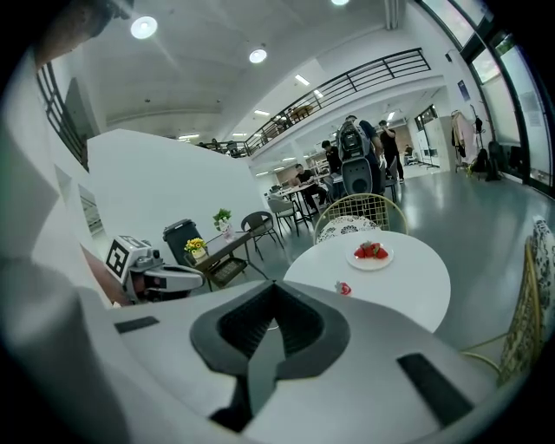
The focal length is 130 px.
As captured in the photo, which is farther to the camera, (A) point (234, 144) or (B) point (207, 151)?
(A) point (234, 144)

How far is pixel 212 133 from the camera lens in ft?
17.329

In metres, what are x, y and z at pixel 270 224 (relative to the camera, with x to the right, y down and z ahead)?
(-0.131, 0.077, 2.395)

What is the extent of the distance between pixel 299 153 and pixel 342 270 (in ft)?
16.880

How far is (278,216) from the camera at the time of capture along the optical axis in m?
2.535

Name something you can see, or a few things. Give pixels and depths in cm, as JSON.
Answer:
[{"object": "plate", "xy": [368, 262], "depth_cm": 34.5}, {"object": "strawberry", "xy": [344, 289], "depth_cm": 28.6}]

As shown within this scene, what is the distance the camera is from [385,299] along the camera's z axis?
0.223 meters

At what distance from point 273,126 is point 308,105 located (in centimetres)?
171.4

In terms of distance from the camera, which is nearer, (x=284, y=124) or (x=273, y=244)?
(x=273, y=244)

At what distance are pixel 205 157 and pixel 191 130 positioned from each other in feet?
12.064

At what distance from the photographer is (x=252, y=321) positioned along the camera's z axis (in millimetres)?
70

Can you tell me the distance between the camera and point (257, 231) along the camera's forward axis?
230.0cm

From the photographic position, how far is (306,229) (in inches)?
102.73

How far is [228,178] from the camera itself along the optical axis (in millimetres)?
3431

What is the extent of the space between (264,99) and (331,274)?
20.959 ft

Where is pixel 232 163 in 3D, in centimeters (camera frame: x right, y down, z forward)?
(-132.8, -169.2, 365.0)

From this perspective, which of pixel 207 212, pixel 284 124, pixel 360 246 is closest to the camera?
pixel 360 246

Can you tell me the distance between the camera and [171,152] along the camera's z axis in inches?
92.30
